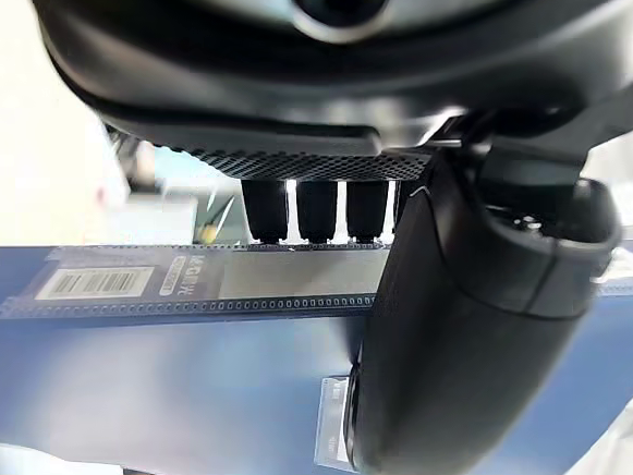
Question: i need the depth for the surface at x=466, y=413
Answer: approximately 6.6 centimetres

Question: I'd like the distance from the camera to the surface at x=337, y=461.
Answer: approximately 13.4 centimetres

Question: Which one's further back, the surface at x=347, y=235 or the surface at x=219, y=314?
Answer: the surface at x=347, y=235

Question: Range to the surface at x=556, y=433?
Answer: approximately 13.0 centimetres

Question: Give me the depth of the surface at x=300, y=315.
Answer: approximately 9.8 centimetres

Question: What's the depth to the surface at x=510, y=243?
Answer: approximately 4.6 centimetres

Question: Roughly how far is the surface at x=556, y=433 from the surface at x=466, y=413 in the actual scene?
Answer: approximately 10.5 centimetres

